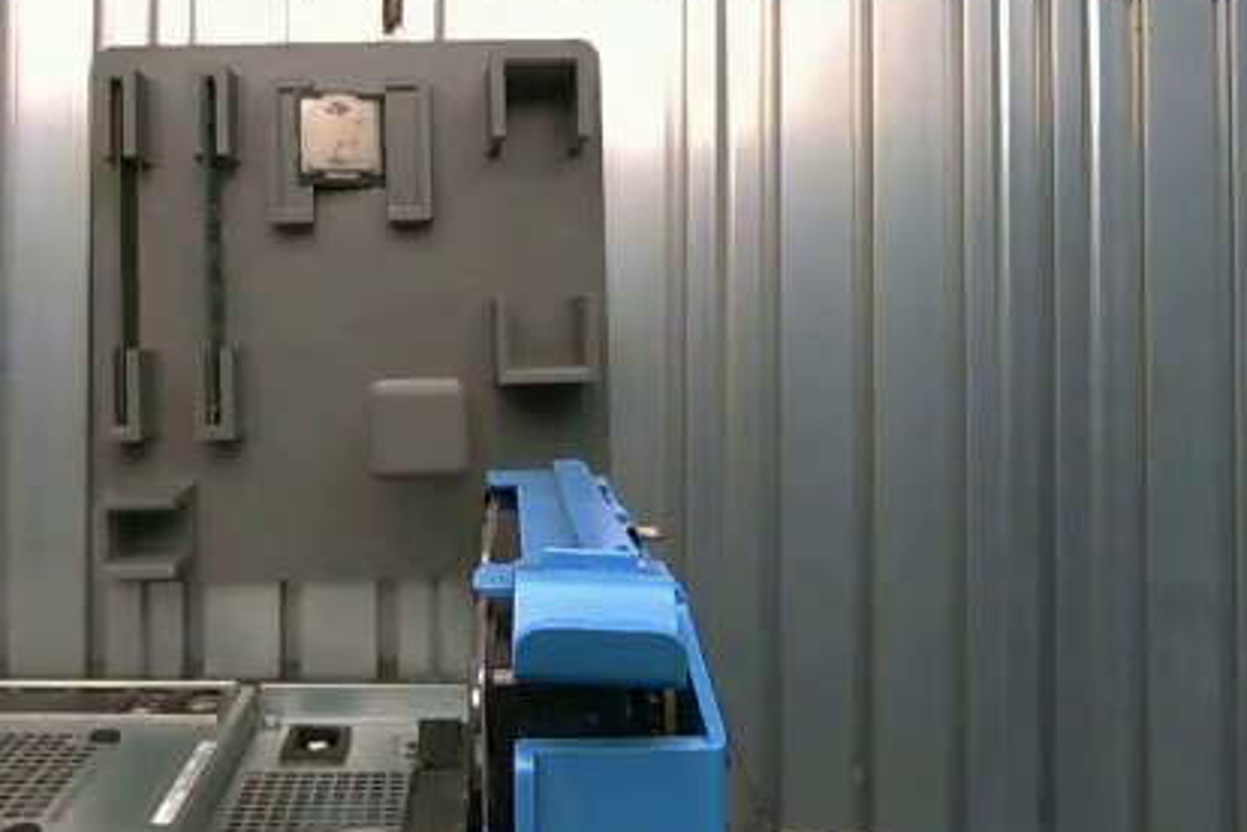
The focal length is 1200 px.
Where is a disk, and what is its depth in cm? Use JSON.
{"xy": [603, 779], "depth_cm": 10.8}
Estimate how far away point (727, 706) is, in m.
0.49
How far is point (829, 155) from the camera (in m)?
0.51
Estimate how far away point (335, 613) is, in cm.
48.9
